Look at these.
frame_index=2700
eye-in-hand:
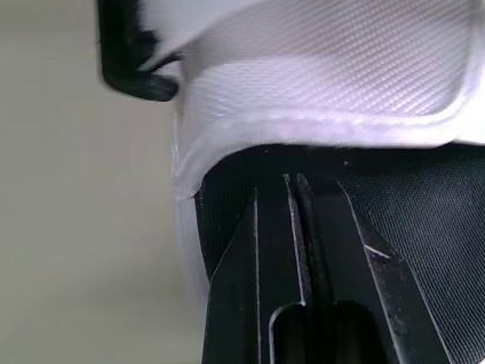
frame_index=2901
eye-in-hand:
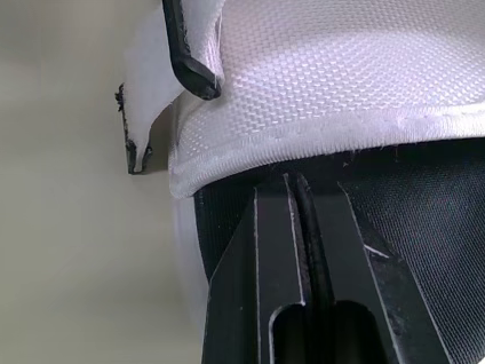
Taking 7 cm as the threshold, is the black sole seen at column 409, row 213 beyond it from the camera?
Yes.
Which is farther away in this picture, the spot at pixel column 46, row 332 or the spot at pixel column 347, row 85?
spot at pixel column 46, row 332
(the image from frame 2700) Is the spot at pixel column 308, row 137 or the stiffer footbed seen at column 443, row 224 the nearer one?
spot at pixel column 308, row 137
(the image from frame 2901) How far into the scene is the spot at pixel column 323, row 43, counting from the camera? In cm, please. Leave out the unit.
9.4
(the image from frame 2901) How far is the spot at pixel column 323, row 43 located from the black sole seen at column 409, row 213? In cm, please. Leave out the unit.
4.3
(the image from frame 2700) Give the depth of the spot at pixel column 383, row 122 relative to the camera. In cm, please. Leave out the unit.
8.3
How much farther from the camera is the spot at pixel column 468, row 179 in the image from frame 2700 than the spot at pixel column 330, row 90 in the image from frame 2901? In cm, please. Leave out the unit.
2.0
